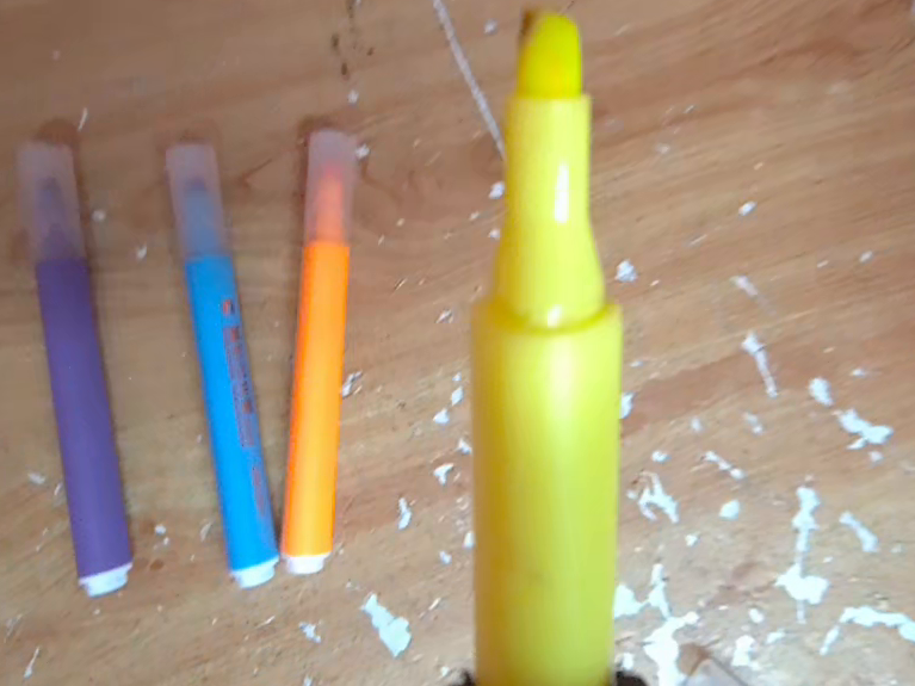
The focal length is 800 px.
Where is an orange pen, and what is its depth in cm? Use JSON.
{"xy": [316, 397], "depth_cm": 26.0}
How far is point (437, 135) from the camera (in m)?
0.286
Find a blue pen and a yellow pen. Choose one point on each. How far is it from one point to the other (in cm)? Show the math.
Blue pen: at (227, 409), depth ≈ 25.5 cm
Yellow pen: at (546, 385), depth ≈ 7.5 cm
Difference across the image ≈ 10.3 cm
Depth difference = 25.5 - 7.5 = 18.0 cm
Total distance = √(difference across the image² + depth difference²) = √(10.3² + 18.0²) = 20.7 cm
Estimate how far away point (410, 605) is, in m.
0.266
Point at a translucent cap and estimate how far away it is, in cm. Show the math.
Location: (51, 201)
Edges: (41, 142), (56, 258)
Size in pixels = √((56 - 41)² + (258 - 142)²) = 117 px
Physical size ≈ 3.6 cm
Distance from the camera = focal length × physical size / size in pixels = 800 × 3.6 / 117 = 24.6 cm
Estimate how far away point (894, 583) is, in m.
0.282
